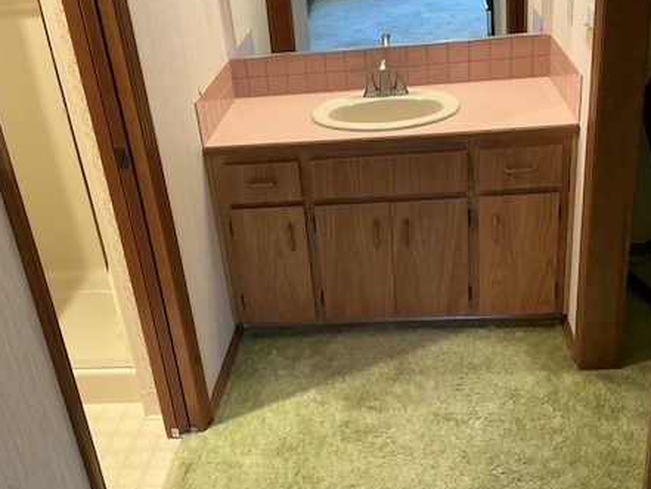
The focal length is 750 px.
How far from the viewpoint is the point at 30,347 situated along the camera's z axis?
1.26 metres

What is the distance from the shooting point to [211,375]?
8.27ft

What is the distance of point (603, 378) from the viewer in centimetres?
247

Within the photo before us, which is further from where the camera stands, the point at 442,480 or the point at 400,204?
the point at 400,204

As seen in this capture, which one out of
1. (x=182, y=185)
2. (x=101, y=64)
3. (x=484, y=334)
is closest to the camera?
(x=101, y=64)

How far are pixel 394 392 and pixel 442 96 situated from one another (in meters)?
1.07

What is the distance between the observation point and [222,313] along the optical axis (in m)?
2.71

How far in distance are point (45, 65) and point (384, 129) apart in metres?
1.30

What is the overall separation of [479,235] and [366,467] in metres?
0.91

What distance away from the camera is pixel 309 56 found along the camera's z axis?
2.91m

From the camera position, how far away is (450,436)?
2.29 metres

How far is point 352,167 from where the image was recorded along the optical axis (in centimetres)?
256

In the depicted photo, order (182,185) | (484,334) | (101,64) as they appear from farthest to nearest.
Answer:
(484,334), (182,185), (101,64)

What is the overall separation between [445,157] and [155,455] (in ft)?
4.42

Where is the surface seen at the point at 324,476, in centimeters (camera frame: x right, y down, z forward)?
(0, 68, 219)

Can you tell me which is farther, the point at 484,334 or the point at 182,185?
the point at 484,334

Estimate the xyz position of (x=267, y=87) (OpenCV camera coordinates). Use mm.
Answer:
(-228, -620, 2975)

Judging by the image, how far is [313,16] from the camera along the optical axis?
286cm

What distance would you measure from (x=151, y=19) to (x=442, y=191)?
1097 mm

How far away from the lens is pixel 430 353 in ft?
8.83

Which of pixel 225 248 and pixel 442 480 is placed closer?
pixel 442 480

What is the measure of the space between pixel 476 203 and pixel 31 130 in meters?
1.72

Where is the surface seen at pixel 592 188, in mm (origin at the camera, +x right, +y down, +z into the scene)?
(803, -168, 2251)
